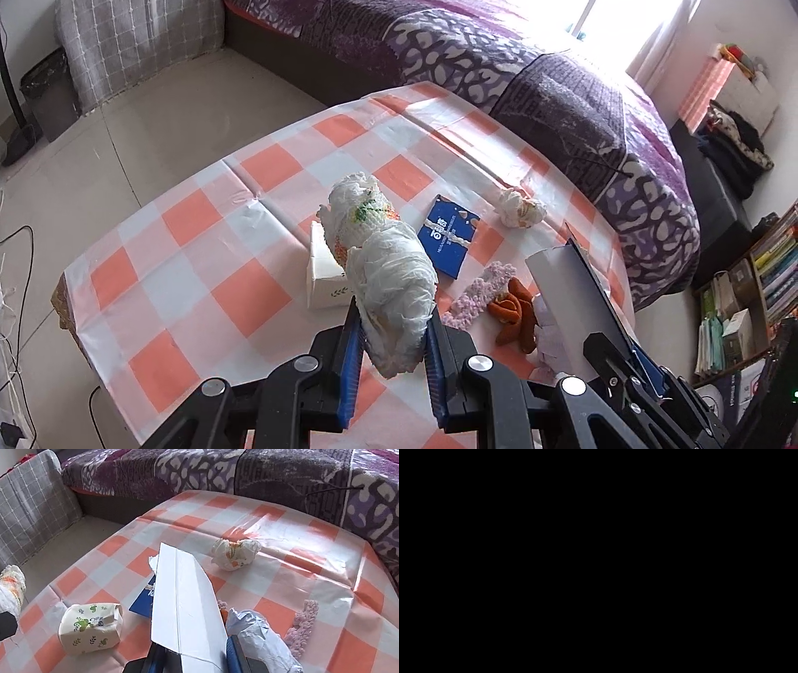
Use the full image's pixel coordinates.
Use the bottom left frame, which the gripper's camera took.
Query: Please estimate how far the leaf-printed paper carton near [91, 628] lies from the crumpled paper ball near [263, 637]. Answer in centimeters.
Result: That's roughly 19.7 cm.
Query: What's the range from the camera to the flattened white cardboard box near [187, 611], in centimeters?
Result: The camera is 12.0 cm from the flattened white cardboard box near [187, 611].
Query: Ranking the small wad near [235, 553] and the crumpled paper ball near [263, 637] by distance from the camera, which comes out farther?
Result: The small wad, by depth.
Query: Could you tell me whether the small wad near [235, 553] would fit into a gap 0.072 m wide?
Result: Yes
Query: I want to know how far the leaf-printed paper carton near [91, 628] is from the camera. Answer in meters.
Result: Looks like 0.256 m.
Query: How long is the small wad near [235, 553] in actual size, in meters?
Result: Best guess, 0.065 m.
